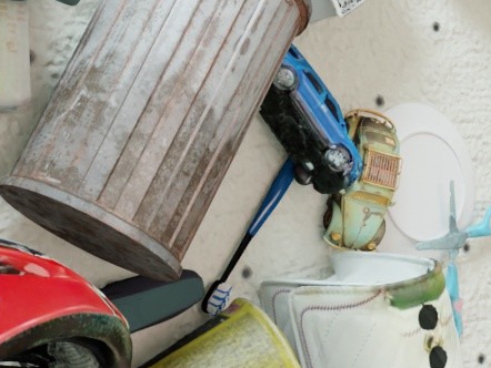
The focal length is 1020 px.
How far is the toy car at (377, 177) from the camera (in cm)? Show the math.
Edges: (376, 111), (346, 250)
Actual size: about 10.8 cm
Size in the image = sqrt((376 - 346)^2 + (250 - 111)^2) = 142 px
Distance from the camera = focal length * actual size / size in the image = 1020 * 10.8 / 142 = 77.6 cm
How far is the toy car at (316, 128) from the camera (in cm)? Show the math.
Edges: (281, 62), (350, 186)
Actual size: about 10.2 cm
Size in the image = sqrt((350 - 281)^2 + (186 - 62)^2) = 142 px
Distance from the camera = focal length * actual size / size in the image = 1020 * 10.2 / 142 = 73.3 cm
